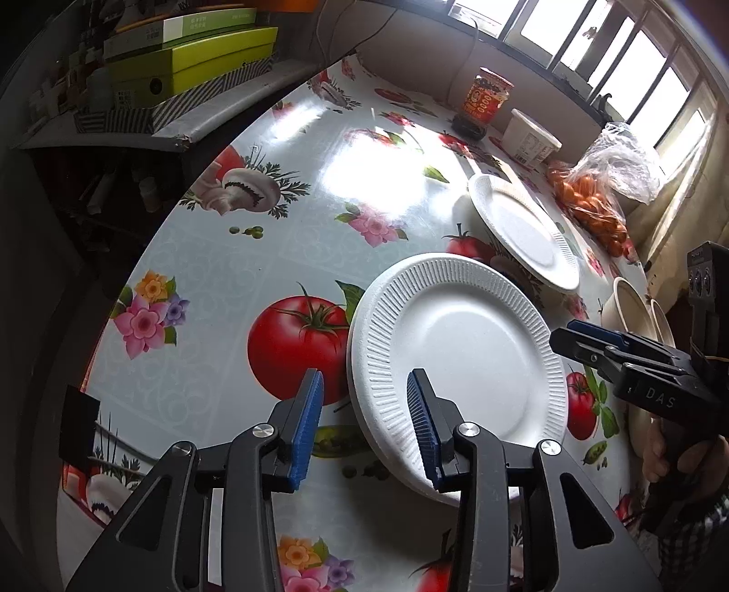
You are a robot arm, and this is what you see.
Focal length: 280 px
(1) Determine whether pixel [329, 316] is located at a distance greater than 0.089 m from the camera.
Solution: Yep.
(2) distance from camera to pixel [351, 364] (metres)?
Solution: About 0.14 m.
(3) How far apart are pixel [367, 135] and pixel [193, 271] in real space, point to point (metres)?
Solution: About 0.26 m.
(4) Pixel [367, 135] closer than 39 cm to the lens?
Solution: Yep.
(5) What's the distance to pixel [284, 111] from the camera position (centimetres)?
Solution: About 25 cm.
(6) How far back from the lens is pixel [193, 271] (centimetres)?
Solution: About 16 cm.
